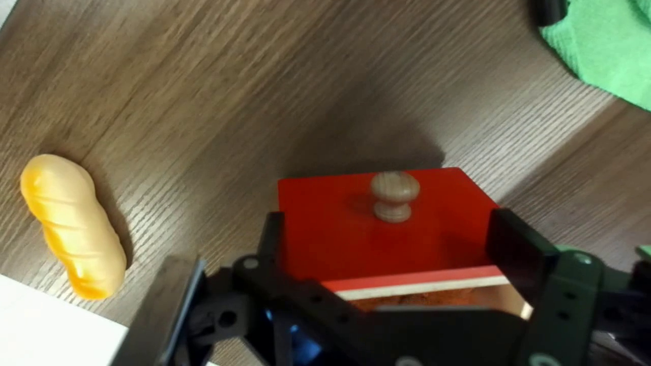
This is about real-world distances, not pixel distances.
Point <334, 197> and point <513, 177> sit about 13.0 cm from each other.
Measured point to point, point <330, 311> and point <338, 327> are 0.5 cm apart.
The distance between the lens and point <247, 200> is 23.8 cm.
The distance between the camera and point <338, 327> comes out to 8.0 cm.
